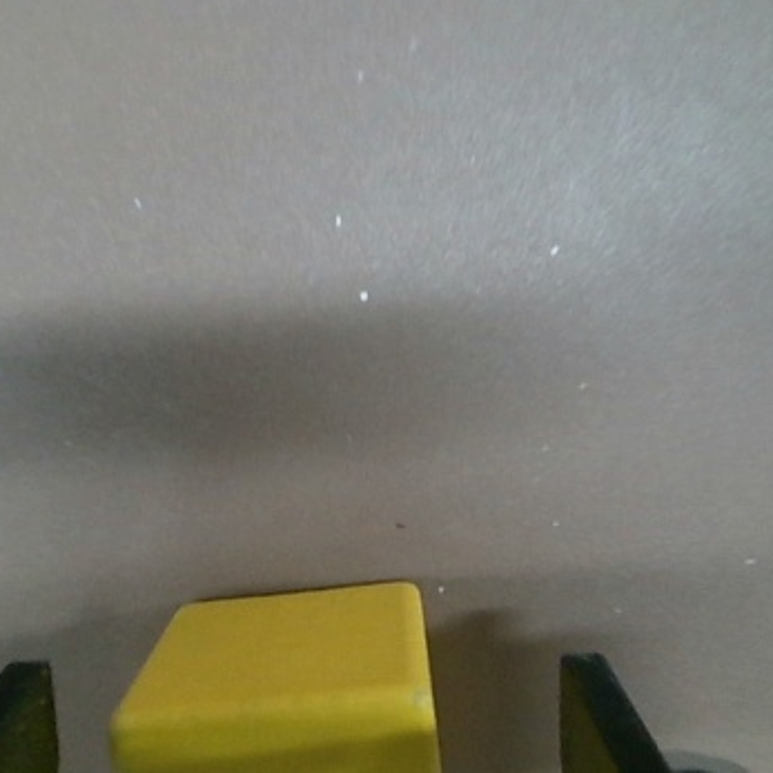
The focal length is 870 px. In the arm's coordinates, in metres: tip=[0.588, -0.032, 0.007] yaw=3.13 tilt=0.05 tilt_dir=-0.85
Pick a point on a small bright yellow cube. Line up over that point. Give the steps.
Small bright yellow cube: at (281, 745)
Going straight down, the gripper lands at: (309, 682)
Error right in the image ≈ -0.002 m
Error up in the image ≈ 0.004 m
Image right, in the arm's axes = (cos(yaw), sin(yaw)) = (cos(3.13), sin(3.13)) = (-1.000, 0.012)
Image up, in the arm's axes = (-sin(yaw), cos(yaw)) = (-0.012, -1.000)
Move = error right × image right + error up × image up = -0.002 × (-1.000, 0.012) + 0.004 × (-0.012, -1.000) = (0.002, -0.004) m
Target = tip + move = (0.588, -0.032) + (0.002, -0.004) = (0.590, -0.036) m
Distance to move = √(0.002² + (-0.004)²) = 0.004 m
Lined up already (within 0.02 m)? 0.004 < 0.02, so yes
